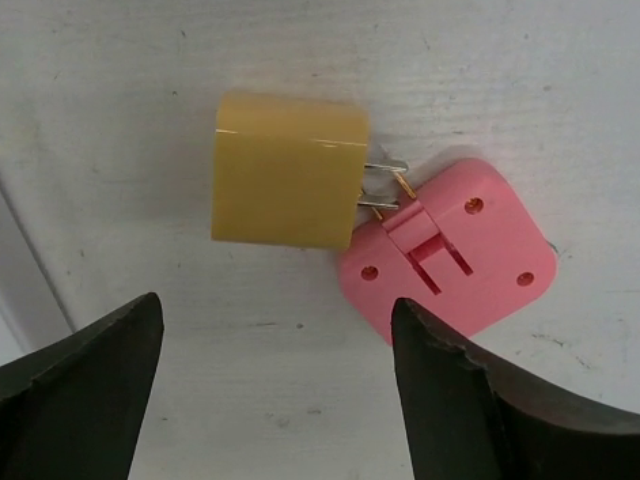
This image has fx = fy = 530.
The depth of the point at (337, 31) is 15.5 centimetres.
The vector from the point at (146, 246) to the point at (337, 31) has a length of 9.7 centimetres.
The point at (502, 367) lies at roughly 9.6 centimetres from the camera.
Straight-line distance, the point at (502, 367) to the point at (386, 329): 9.6 centimetres.
The image puts the point at (105, 237) at a depth of 18.4 centimetres.
